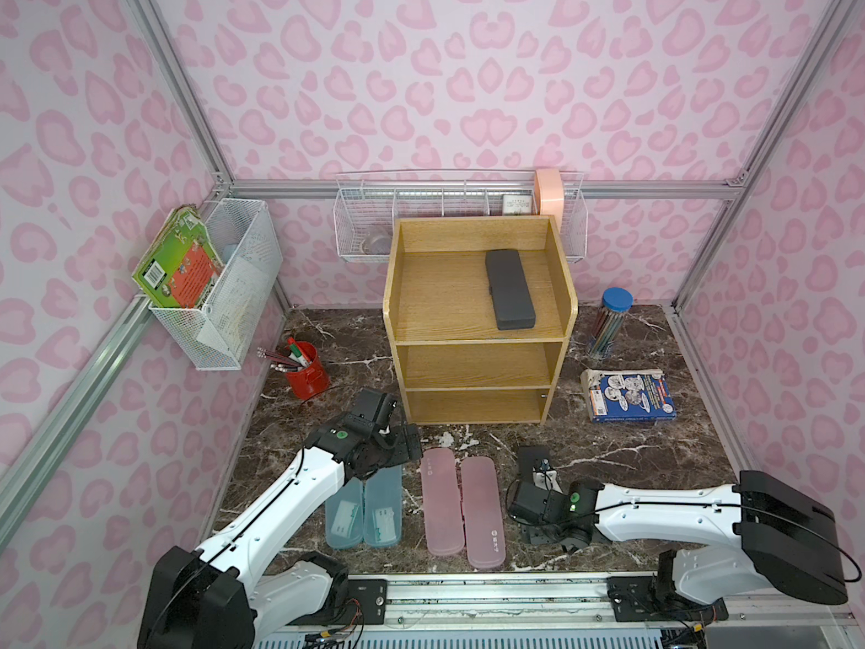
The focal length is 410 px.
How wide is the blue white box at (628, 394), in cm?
14.0
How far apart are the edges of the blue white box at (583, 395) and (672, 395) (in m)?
0.216
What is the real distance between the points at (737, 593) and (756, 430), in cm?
55.0
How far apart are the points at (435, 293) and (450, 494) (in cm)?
42.2
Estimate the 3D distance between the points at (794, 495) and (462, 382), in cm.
55.0
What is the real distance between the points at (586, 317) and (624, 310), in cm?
23.8
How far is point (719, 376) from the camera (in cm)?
111.3
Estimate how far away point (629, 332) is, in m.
1.172
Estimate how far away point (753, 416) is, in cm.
98.8
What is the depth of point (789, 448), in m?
0.878
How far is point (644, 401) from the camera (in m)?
0.992
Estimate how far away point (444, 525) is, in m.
0.828
